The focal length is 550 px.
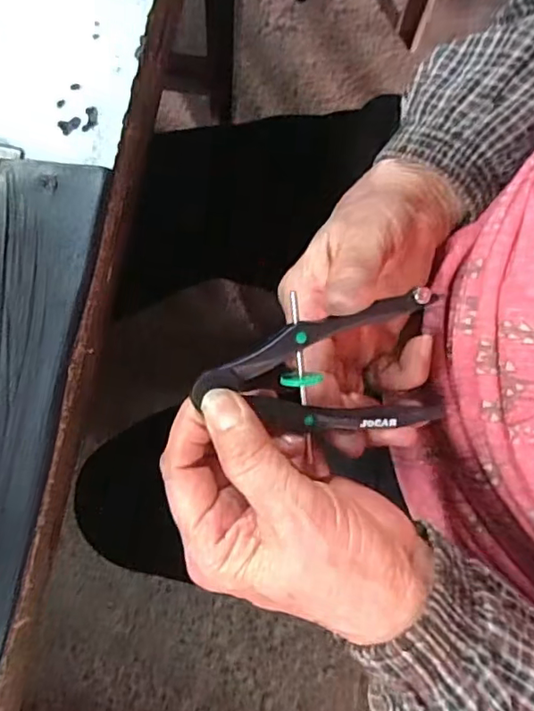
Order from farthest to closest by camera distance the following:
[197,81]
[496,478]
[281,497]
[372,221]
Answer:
[197,81], [496,478], [372,221], [281,497]

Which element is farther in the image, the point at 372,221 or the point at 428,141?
the point at 428,141

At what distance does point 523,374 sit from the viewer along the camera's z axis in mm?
259

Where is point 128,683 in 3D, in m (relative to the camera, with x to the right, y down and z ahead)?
(-0.200, 0.455, 0.763)

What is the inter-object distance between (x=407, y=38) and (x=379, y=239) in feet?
3.170

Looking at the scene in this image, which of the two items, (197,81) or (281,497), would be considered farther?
(197,81)

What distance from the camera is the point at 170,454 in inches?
8.75

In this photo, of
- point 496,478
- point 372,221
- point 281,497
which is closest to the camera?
point 281,497

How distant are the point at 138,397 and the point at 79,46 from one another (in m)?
0.651

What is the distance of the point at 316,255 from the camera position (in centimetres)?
27.0

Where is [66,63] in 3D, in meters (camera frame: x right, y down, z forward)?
(-0.095, -0.137, 0.243)

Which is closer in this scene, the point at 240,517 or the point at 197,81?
the point at 240,517

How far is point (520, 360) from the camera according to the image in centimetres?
26.2

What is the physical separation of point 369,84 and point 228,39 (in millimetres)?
446

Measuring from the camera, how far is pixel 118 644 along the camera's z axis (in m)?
0.779

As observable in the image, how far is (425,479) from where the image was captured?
35.0 cm

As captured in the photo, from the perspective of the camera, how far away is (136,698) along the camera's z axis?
756mm

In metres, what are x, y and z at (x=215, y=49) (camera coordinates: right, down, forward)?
(-0.073, -0.400, 0.701)

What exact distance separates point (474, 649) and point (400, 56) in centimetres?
110.7

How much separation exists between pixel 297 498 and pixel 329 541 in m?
0.018

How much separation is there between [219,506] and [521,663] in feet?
0.392

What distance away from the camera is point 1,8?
25.5 centimetres

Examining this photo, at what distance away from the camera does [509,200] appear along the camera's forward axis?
0.292 m
